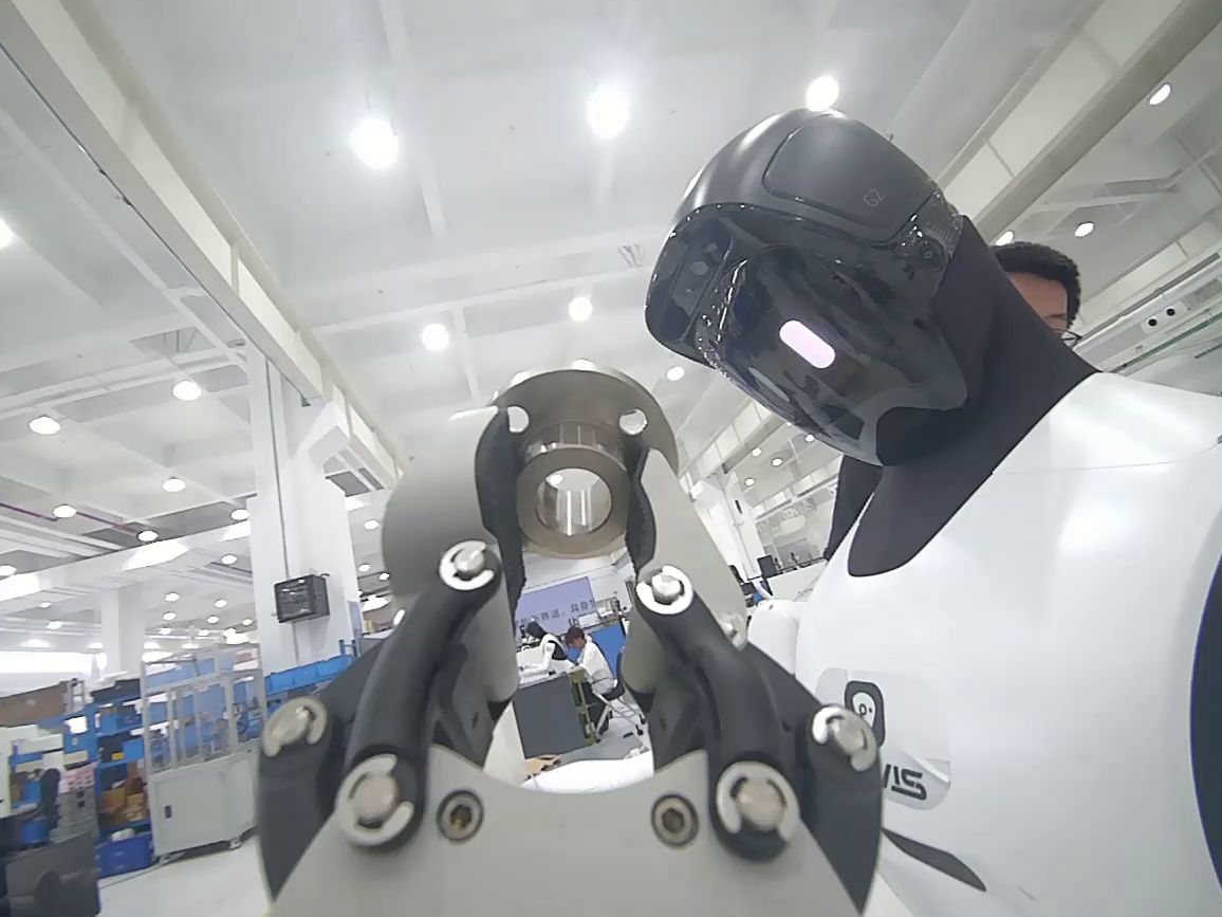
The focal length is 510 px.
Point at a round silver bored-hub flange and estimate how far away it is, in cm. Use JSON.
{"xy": [571, 444], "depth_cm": 12.7}
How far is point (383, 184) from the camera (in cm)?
478.4
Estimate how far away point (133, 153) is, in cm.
359.9
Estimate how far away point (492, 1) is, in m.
3.685
